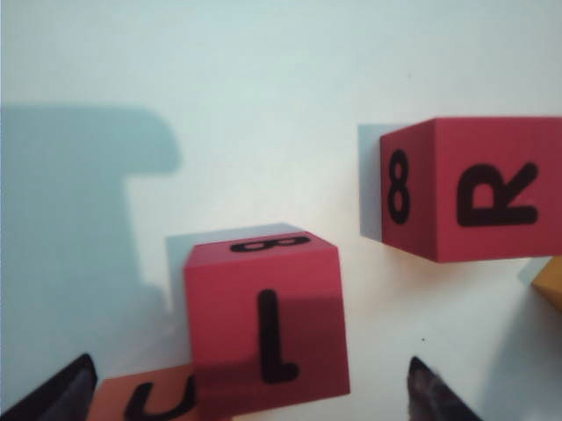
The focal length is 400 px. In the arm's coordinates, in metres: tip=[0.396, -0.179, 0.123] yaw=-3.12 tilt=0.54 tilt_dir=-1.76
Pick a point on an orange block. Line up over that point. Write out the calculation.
Orange block: at (547, 282)
Where the gripper would land: (246, 331)
Offset right in the picture ≈ 0.142 m
Offset up in the picture ≈ 0.010 m
Picture right, in the arm's axes = (cos(yaw), sin(yaw)) = (cos(-3.12), sin(-3.12)) = (-1.000, -0.022)
Picture up, in the arm's axes = (-sin(yaw), cos(yaw)) = (0.022, -1.000)
Move = offset right × picture right + offset up × picture up = 0.142 × (-1.000, -0.022) + 0.010 × (0.022, -1.000) = (-0.142, -0.013) m
Goal = tip + move = (0.396, -0.179) + (-0.142, -0.013) = (0.254, -0.192) m
Distance to move = √((-0.142)² + (-0.013)²) = 0.143 m
Lined up before the move (within 0.02 m)? 0.143 ≥ 0.02, so no
